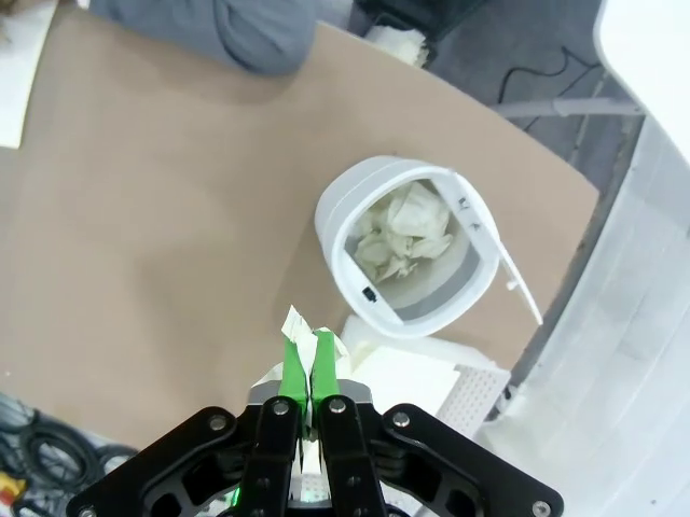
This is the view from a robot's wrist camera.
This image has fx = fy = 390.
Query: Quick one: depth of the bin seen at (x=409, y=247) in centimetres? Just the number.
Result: 38.6
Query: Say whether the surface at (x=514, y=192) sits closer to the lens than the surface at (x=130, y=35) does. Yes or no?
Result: no
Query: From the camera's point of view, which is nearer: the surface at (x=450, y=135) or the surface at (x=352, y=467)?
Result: surface at (x=352, y=467)
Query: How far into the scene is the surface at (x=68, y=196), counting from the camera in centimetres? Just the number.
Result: 35.1
